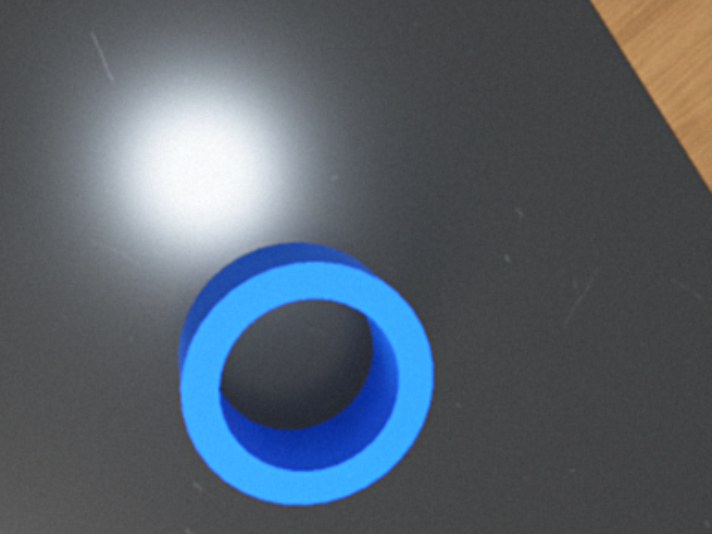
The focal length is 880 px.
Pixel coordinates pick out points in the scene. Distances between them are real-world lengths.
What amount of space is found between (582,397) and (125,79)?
0.269 metres

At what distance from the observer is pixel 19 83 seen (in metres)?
0.364

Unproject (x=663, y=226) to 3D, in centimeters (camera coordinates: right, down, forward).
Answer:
(15.5, -2.0, 44.0)

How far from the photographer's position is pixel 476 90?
40.5cm

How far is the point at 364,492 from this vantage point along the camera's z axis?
17.07 inches

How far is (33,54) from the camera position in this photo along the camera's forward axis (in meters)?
0.363

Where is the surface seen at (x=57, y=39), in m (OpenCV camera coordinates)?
(-0.121, -0.092, 0.364)

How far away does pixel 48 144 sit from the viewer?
0.371 meters

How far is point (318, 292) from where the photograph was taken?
1.175 feet

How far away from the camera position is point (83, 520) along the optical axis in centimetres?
40.6

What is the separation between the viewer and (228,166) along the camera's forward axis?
388 mm

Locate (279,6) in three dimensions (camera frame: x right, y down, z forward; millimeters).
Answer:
(-32, -111, 380)

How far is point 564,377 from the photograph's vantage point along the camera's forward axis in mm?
445
